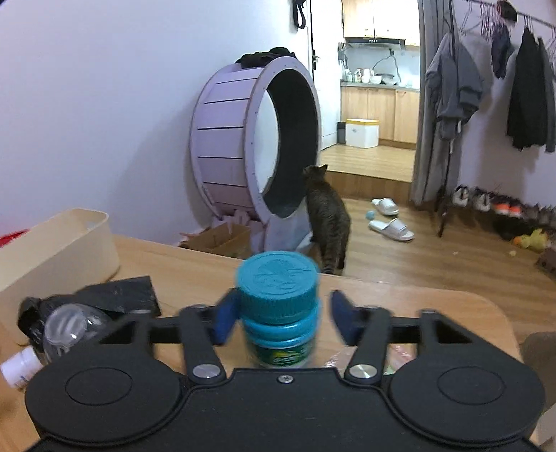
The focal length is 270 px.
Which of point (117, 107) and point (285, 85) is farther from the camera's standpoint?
point (285, 85)

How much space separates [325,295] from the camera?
24.8cm

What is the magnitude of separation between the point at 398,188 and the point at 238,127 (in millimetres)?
1317

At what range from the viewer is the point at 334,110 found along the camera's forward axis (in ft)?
9.722

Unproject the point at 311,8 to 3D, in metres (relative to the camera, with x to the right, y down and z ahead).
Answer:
(0.295, -2.047, 1.874)

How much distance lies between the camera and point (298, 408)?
0.147 ft

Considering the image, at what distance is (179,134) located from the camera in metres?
1.086

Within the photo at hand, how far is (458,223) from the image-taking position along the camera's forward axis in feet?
4.823

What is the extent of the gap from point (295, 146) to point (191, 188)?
70.7 cm

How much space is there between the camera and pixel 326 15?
7.345 ft

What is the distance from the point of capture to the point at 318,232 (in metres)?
1.080

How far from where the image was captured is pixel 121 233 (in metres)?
0.915

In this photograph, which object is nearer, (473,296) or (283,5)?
(473,296)

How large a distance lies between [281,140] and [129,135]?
38.34 inches

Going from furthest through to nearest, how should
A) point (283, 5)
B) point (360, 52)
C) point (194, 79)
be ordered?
point (360, 52)
point (283, 5)
point (194, 79)

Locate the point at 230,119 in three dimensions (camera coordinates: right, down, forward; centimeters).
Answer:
(-17.8, -39.5, 92.5)

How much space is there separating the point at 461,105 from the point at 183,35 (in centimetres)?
141.3

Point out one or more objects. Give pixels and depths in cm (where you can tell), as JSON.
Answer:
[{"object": "purple wheel", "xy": [257, 144]}, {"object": "cat", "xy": [325, 212], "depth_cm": 105.8}, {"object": "teal bottle", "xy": [278, 308], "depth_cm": 12.4}]
